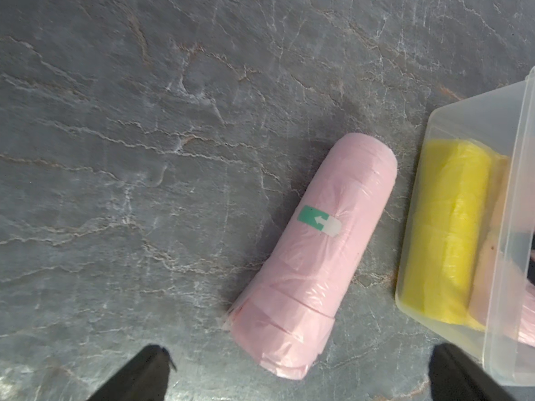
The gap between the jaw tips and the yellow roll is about 18.1 centimetres.
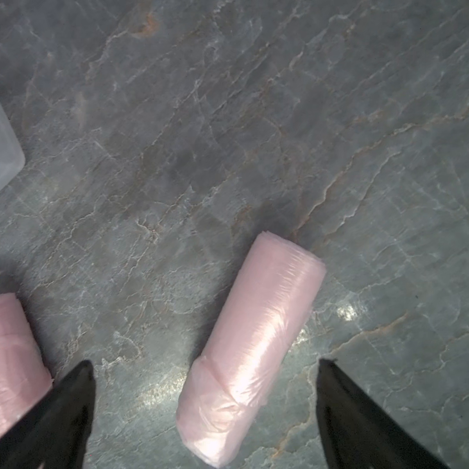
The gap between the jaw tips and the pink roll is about 7.1 centimetres.
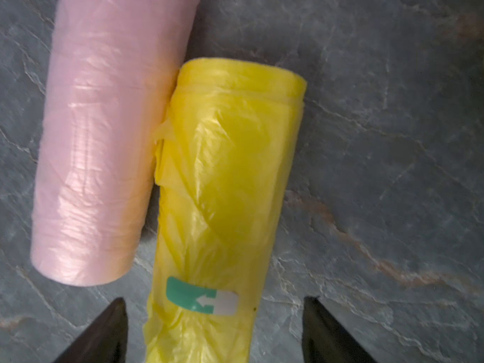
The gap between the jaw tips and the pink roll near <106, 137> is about 7.7 centimetres.
